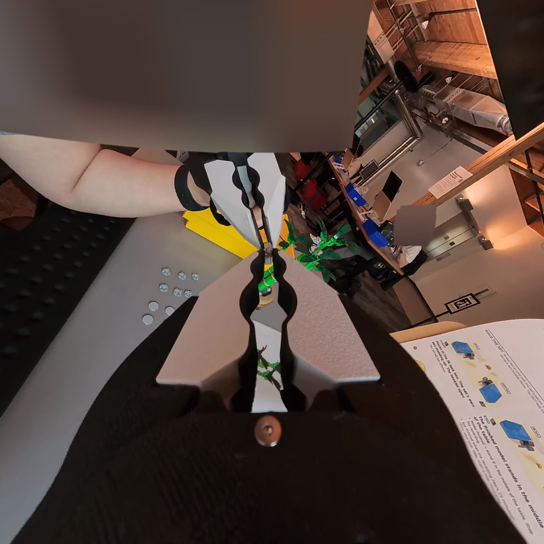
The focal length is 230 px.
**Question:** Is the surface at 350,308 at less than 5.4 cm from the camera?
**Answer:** no

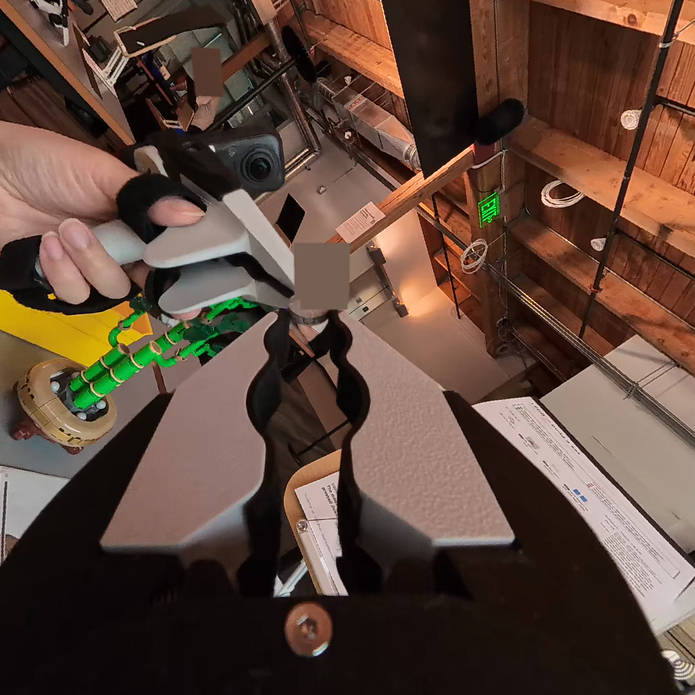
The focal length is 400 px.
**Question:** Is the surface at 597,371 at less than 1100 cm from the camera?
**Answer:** yes

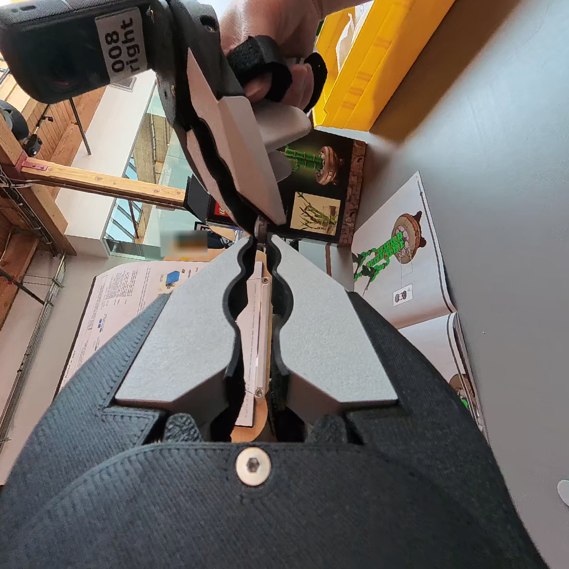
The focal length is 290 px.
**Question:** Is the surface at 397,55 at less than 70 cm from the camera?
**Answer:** yes

